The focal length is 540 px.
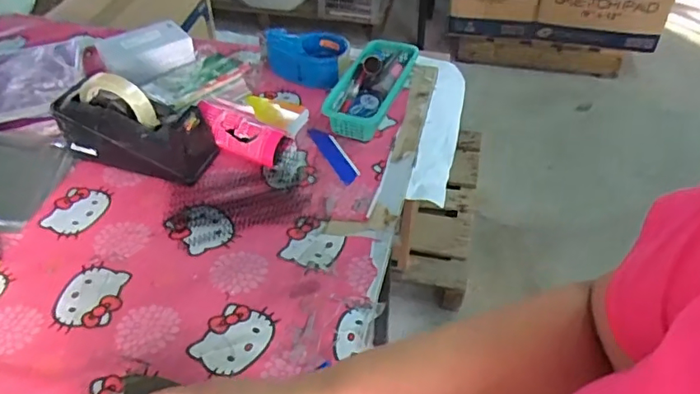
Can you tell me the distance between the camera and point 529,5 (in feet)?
6.485

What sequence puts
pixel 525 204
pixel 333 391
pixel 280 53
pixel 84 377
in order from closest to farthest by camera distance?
pixel 333 391
pixel 84 377
pixel 280 53
pixel 525 204

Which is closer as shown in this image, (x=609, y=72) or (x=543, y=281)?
(x=543, y=281)

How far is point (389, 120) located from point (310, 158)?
141 millimetres

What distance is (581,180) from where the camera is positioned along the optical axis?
5.629 feet

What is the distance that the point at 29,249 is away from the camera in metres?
0.651

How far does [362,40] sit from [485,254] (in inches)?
44.52

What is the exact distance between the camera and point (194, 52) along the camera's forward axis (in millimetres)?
885

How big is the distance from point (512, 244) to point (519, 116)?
23.01 inches

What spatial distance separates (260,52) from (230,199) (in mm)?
317

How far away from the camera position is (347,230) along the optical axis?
667mm

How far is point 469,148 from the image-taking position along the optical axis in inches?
66.77

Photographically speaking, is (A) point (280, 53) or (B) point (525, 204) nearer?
(A) point (280, 53)

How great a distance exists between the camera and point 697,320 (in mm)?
224

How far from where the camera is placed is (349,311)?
585mm

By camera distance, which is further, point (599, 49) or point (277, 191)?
point (599, 49)

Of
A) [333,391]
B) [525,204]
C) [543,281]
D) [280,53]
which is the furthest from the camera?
[525,204]

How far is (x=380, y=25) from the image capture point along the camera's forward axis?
7.287 feet

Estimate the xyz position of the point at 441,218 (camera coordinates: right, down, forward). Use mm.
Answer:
(251, 58, 1482)

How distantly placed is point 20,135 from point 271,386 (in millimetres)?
620

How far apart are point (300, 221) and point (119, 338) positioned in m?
0.244

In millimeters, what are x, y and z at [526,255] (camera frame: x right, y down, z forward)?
(502, 165, 1528)

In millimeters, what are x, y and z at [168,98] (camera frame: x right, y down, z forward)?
(-269, -146, 795)
